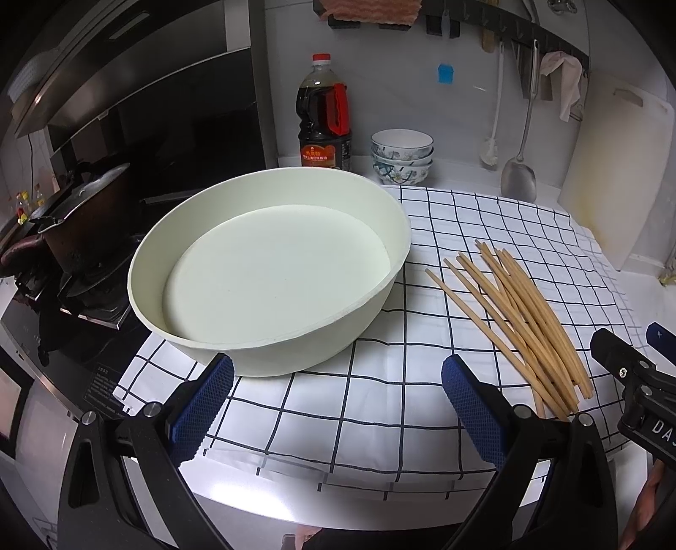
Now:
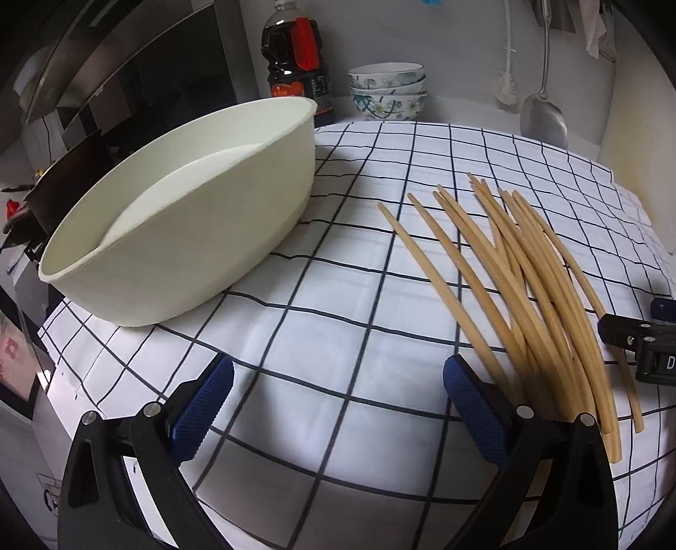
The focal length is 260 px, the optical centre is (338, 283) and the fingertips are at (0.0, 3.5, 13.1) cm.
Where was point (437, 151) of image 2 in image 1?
[447, 217]
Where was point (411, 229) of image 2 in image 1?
[452, 286]
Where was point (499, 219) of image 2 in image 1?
[499, 273]
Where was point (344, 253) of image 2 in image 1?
[422, 306]
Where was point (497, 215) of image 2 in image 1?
[497, 270]
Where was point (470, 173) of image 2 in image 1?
[474, 237]
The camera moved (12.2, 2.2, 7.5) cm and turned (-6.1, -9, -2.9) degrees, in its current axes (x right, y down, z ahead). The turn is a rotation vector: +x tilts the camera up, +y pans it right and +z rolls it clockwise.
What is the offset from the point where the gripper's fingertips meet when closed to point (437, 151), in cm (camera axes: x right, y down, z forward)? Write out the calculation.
Same point in image 1: (447, 217)
Lens distortion: noticeable, but triangulation still works here
Corrected for the turn = (447, 217) rotated by (6.1, 9, 2.9) degrees = (508, 187)
Disparity in x = 508 - 437 = 71 px
Pixels from centre = 508 - 338 = 170 px
Depth = (focal length * move right - pixels from centre * move ahead) / disparity = (260 * 12.2 - 170 * 7.5) / 71 = (3172 - 1275) / 71 = 1897 / 71 = 26.7 cm
Right of the camera ≈ 11.8 cm
Down from the camera ≈ -15.8 cm
From the fingertips = (right, down, depth) - fingertips = (11.8, -15.8, 26.7) - (0.0, 3.5, 13.1) = (11.8, -19.3, 13.6) cm
Between the fingers? no
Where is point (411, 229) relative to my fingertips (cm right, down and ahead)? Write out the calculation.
Same point in image 1: (452, 286)
Lens distortion: too large to triangulate
Estimated depth ≈ 17.9 cm
Right of the camera ≈ 5.3 cm
Down from the camera ≈ -3.8 cm
From the fingertips = (right, down, depth) - fingertips = (5.3, -3.8, 17.9) - (0.0, 3.5, 13.1) = (5.3, -7.3, 4.8) cm
Between the fingers? no
